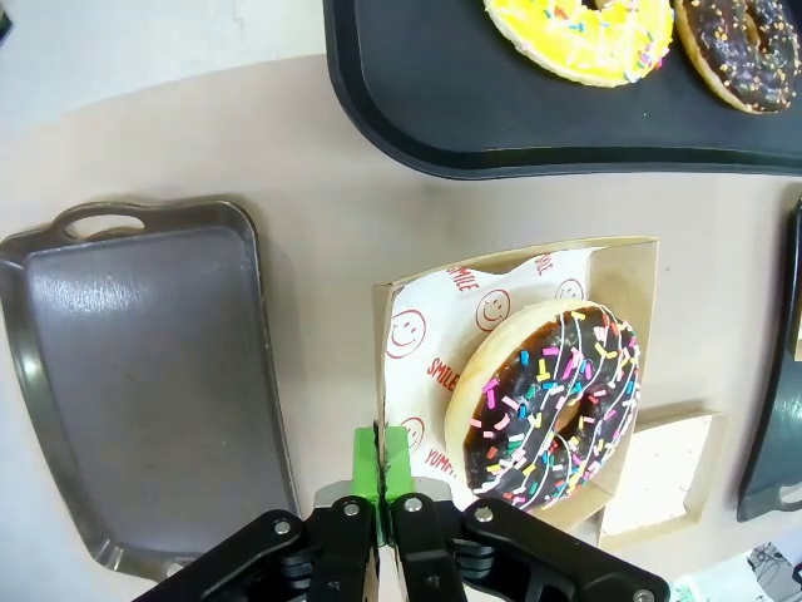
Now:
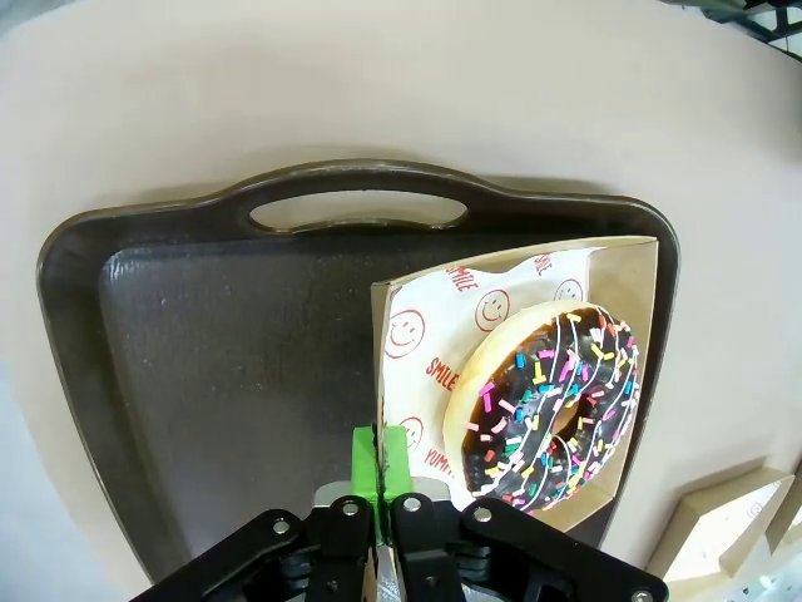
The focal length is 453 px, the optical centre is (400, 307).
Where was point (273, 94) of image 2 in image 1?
[78, 178]
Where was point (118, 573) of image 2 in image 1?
[36, 464]
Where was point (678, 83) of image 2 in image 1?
[280, 116]
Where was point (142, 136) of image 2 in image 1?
[35, 201]
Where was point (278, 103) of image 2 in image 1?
[80, 182]
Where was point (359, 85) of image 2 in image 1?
[107, 168]
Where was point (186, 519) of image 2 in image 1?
[61, 413]
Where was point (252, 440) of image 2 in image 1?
[83, 356]
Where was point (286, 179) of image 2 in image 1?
[63, 217]
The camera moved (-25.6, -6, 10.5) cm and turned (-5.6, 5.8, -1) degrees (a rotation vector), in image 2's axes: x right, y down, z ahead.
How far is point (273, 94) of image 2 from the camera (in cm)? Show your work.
In image 1: (78, 178)
Lens distortion: too large to triangulate
Depth ~ 16.5 cm
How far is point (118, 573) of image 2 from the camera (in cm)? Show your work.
In image 1: (36, 464)
Lens distortion: too large to triangulate
Depth ~ 25.1 cm
